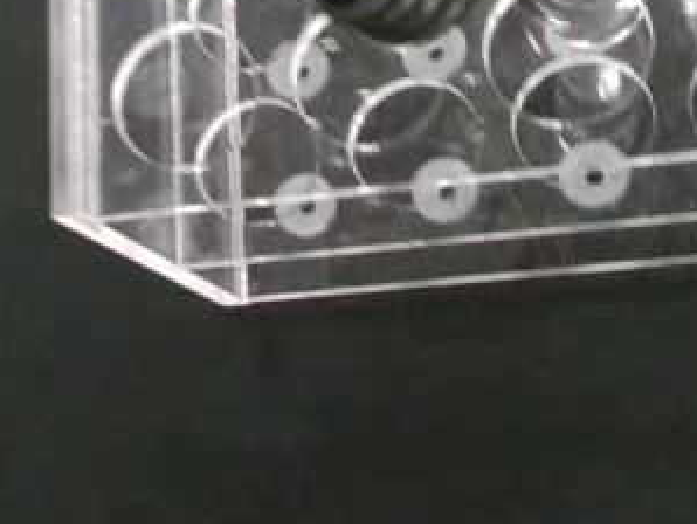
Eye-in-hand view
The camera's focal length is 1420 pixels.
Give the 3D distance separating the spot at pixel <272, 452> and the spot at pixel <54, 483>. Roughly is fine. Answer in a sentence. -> The spot at pixel <272, 452> and the spot at pixel <54, 483> sit about 0.04 metres from each other.
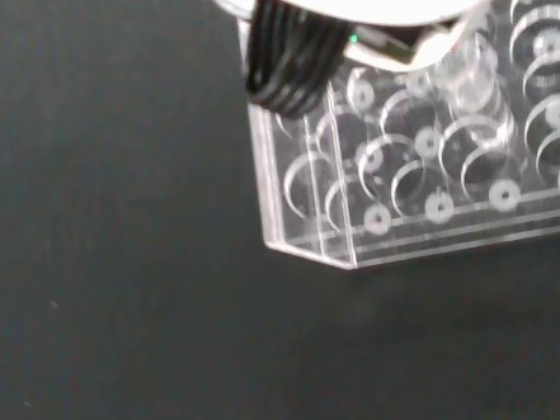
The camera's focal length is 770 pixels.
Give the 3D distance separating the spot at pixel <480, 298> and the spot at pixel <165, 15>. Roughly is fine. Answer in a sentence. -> The spot at pixel <480, 298> and the spot at pixel <165, 15> sit about 0.18 metres from each other.
